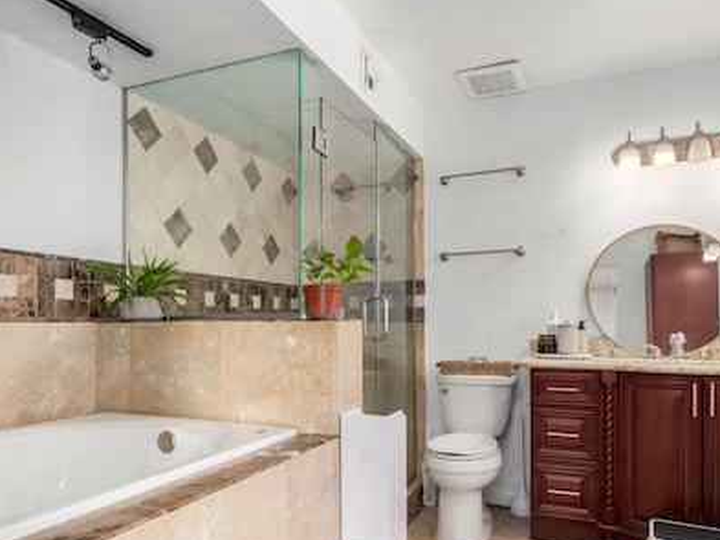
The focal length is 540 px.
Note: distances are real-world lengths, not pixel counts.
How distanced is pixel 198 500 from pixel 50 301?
4.43 feet

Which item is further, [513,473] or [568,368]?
[513,473]

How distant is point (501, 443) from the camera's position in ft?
10.1

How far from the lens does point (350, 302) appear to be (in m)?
2.66

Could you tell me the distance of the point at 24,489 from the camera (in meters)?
1.70

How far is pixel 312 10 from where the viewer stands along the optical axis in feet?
7.16

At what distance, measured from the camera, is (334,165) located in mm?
2526

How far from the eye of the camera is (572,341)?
2.88 m

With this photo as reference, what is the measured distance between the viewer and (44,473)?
69.7 inches

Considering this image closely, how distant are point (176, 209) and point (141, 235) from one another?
20cm

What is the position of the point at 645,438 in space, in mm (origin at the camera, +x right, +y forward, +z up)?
(1276, 2404, -759)

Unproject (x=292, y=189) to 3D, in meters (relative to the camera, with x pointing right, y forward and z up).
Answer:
(-0.28, 2.24, 0.32)

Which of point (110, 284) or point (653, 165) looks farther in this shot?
point (653, 165)

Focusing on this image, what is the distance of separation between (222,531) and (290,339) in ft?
2.37

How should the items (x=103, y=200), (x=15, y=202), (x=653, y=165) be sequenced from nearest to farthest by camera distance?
(x=15, y=202), (x=103, y=200), (x=653, y=165)

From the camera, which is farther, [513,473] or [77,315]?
[513,473]

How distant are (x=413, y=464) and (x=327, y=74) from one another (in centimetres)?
218

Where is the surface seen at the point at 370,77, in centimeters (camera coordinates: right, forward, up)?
(5, 271, 92)

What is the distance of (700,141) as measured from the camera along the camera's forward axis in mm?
2814

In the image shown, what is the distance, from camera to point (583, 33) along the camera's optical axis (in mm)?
2676

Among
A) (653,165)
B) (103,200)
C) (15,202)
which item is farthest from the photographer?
(653,165)

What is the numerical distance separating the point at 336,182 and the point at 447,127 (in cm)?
119

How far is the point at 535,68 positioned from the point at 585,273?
3.72ft
